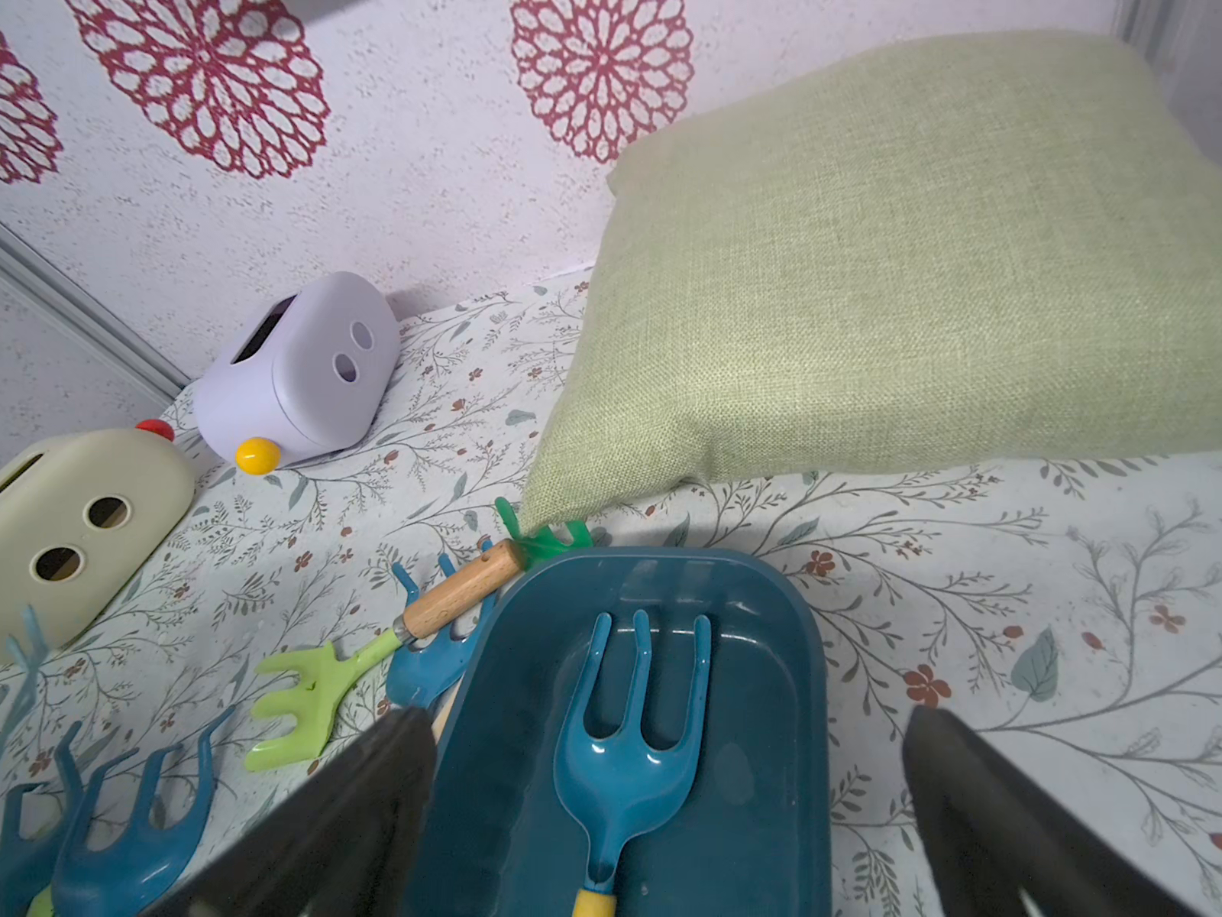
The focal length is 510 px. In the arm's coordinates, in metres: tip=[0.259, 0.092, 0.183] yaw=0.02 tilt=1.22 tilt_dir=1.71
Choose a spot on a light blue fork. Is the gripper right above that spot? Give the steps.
Light blue fork: at (625, 781)
Spot straight below the gripper: (795, 858)
Offset right in the picture ≈ -0.072 m
Offset up in the picture ≈ 0.027 m
Picture right, in the arm's axes = (cos(yaw), sin(yaw)) = (cos(0.02), sin(0.02)) = (1.000, 0.020)
Picture up, in the arm's axes = (-sin(yaw), cos(yaw)) = (-0.020, 1.000)
Move = offset right × picture right + offset up × picture up = -0.072 × (1.000, 0.020) + 0.027 × (-0.020, 1.000) = (-0.073, 0.026) m
Goal = tip + move = (0.259, 0.092) + (-0.073, 0.026) = (0.186, 0.118) m
Length of the move = √((-0.073)² + 0.026²) = 0.077 m
Lined up (within 0.02 m)? 0.077 ≥ 0.02, so no
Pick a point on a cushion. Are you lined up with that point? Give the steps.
Cushion: at (935, 259)
Spot straight below the gripper: (795, 858)
Offset right in the picture ≈ 0.114 m
Offset up in the picture ≈ 0.200 m
Picture right, in the arm's axes = (cos(yaw), sin(yaw)) = (cos(0.02), sin(0.02)) = (1.000, 0.020)
Picture up, in the arm's axes = (-sin(yaw), cos(yaw)) = (-0.020, 1.000)
Move = offset right × picture right + offset up × picture up = 0.114 × (1.000, 0.020) + 0.200 × (-0.020, 1.000) = (0.110, 0.202) m
Goal = tip + move = (0.259, 0.092) + (0.110, 0.202) = (0.369, 0.294) m
Length of the move = √(0.110² + 0.202²) = 0.230 m
Lined up (within 0.02 m)? 0.230 ≥ 0.02, so no
